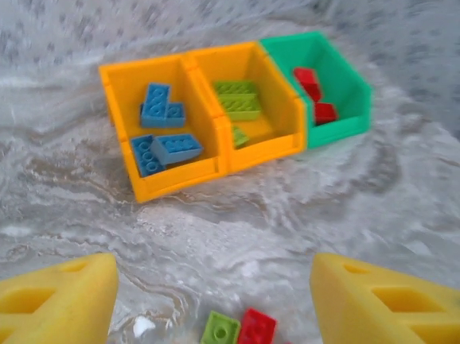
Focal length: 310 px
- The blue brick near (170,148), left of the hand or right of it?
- Left
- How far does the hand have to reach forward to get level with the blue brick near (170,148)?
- 28.5 cm
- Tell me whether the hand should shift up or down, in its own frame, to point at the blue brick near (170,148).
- Down
